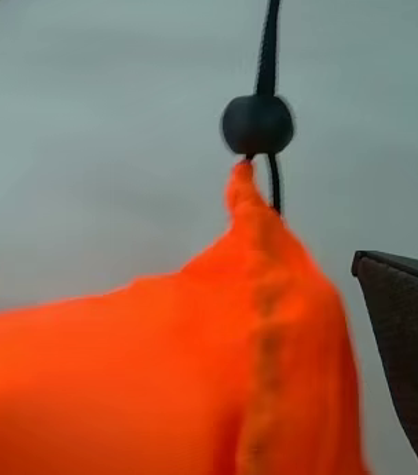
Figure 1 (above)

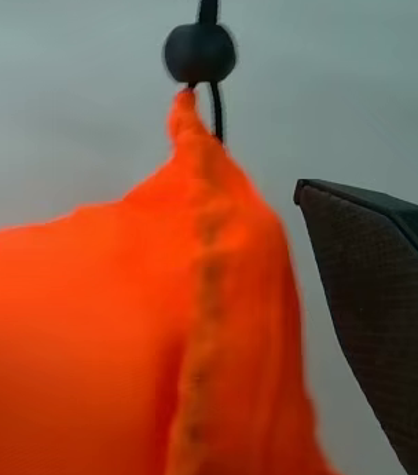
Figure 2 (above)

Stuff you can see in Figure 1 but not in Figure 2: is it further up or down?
Up
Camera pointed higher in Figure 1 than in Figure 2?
Yes
